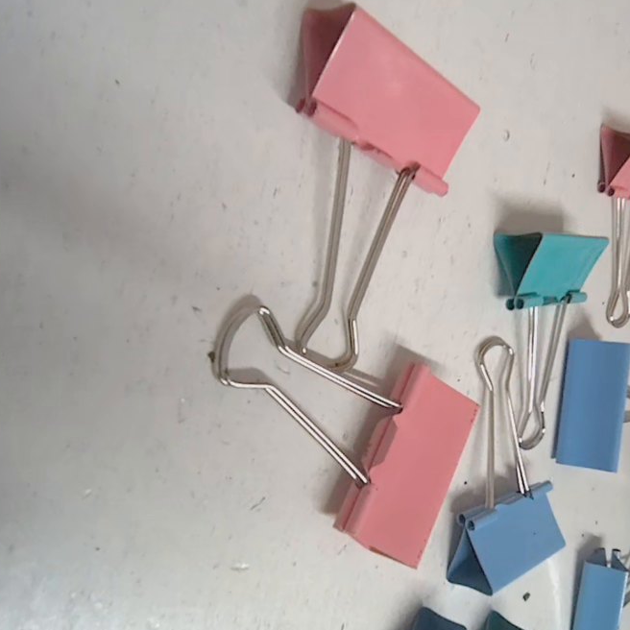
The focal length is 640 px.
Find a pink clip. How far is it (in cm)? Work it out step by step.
Position in the image: (381, 99)
Opposite edges: (301, 44), (462, 140)
Span in pixels = sqrt((462 - 301)^2 + (140 - 44)^2) = 187 px
Physical span: about 5.2 cm
Distance = focal length * physical span / span in pixels = 640 * 5.2 / 187 = 17.8 cm
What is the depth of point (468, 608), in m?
0.248
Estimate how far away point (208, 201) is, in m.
0.147
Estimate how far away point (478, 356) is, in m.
0.233
